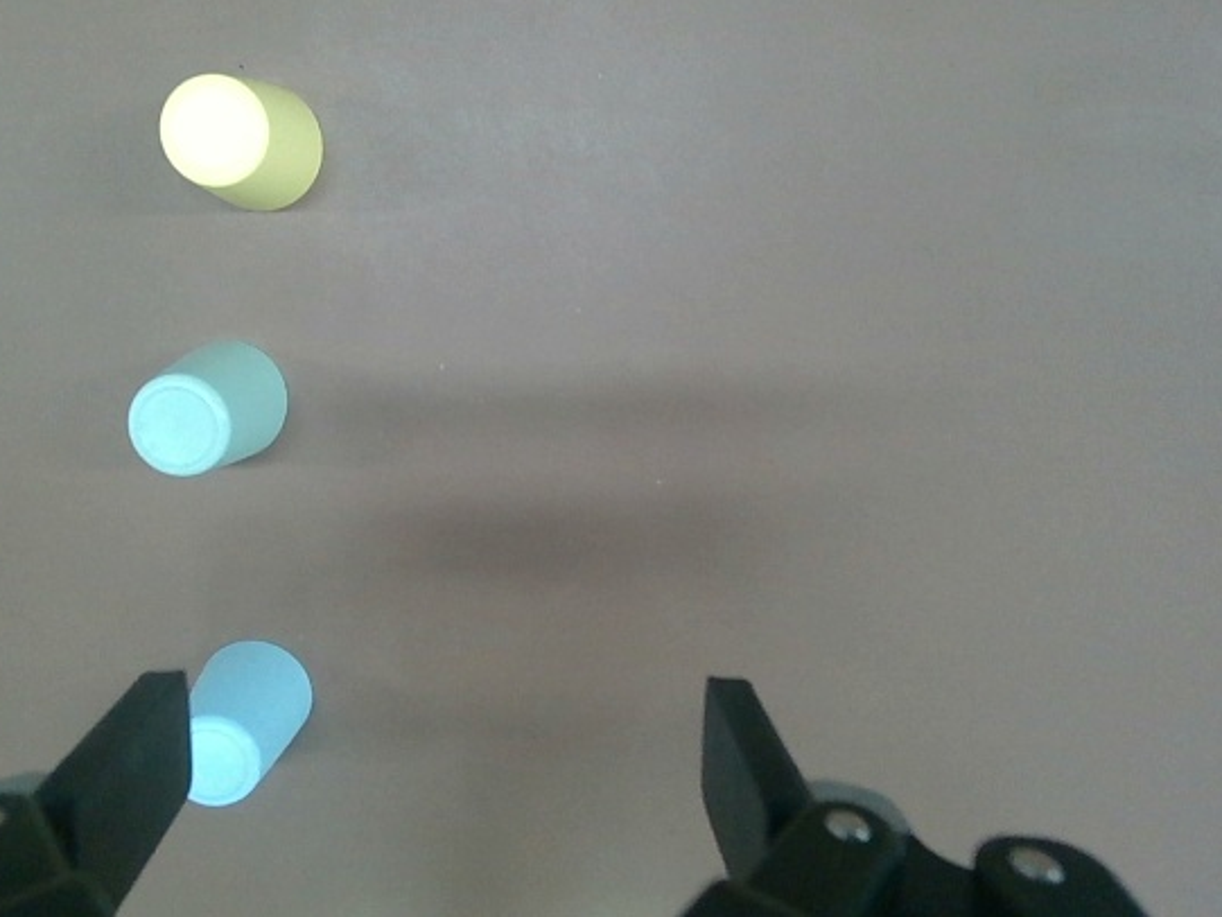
[request] Is the light blue cup located at (215, 409) more than 14 centimeters in width?
[reply] no
